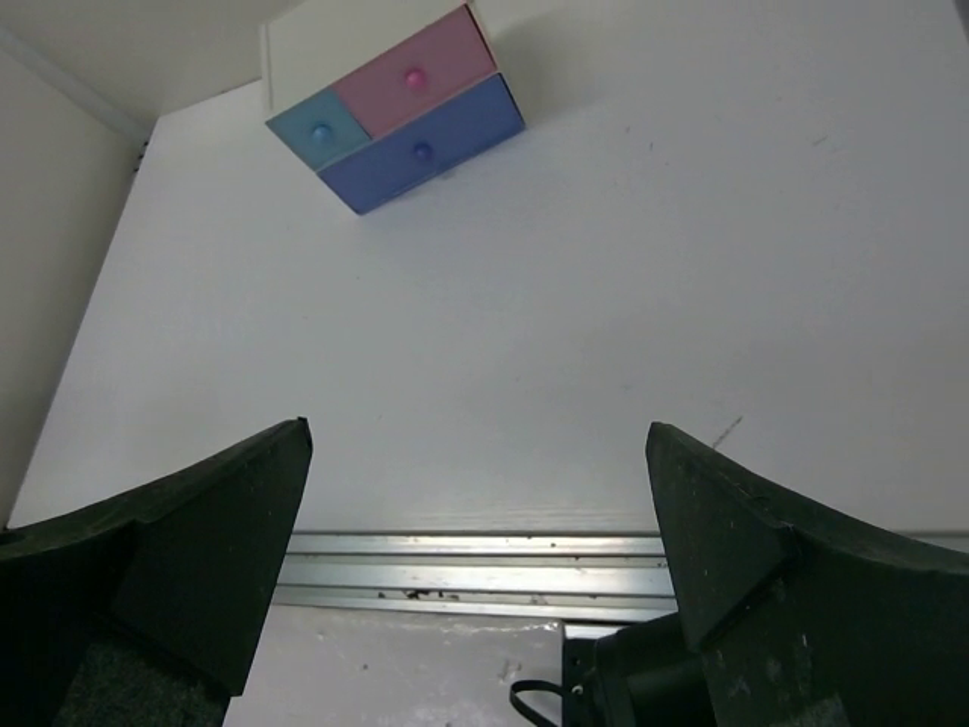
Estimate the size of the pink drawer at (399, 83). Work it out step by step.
True size ≈ 14.7 cm
Edges: (352, 111), (482, 37)
Size in the image = √((482 - 352)² + (111 - 37)²) = 150 px
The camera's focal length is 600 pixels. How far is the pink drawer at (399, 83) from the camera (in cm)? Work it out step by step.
Distance = focal length · true size / size in the image = 600 · 14.7 / 150 = 58.8 cm
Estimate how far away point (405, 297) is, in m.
0.637
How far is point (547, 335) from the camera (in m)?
0.551
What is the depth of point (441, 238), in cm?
65.0
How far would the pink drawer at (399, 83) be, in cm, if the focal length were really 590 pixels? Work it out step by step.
Distance = focal length · true size / size in the image = 590 · 14.7 / 150 = 57.8 cm
